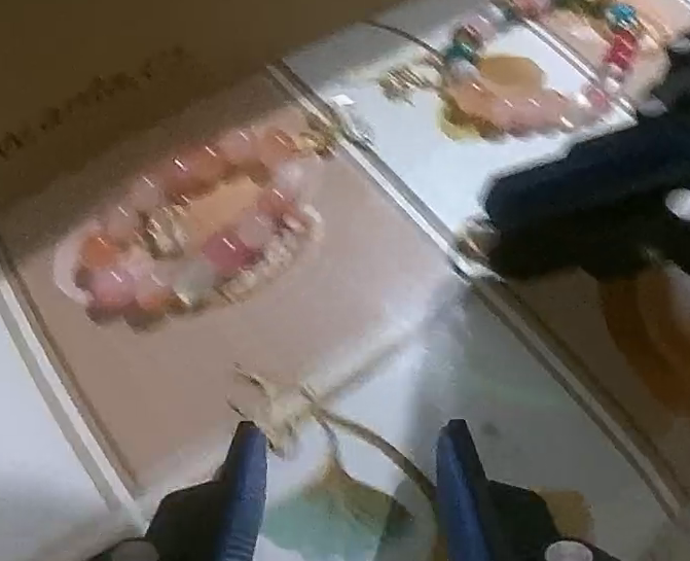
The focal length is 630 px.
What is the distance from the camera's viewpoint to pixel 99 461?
0.124 m

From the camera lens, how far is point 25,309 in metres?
0.139

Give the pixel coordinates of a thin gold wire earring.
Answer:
[275,405]

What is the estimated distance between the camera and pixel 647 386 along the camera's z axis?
5.81 inches

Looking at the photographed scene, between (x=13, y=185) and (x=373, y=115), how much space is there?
10.3 centimetres

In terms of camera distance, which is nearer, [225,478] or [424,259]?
[225,478]

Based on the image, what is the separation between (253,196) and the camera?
6.34 inches

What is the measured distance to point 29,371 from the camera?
13.2 centimetres

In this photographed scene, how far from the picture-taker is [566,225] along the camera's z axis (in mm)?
136

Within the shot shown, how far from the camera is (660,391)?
0.147m

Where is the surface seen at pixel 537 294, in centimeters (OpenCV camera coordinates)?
(4.9, 0.4, 15.7)

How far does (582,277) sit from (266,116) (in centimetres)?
9.9

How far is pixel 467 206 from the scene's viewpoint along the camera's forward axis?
6.65 inches

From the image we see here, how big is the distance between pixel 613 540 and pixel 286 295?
3.81 inches

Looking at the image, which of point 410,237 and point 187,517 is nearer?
point 187,517

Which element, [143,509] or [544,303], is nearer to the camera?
[143,509]

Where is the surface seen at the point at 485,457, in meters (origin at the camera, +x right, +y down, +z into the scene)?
(0.031, 0.039, 0.134)

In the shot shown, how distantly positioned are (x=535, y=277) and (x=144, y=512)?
10.4 cm
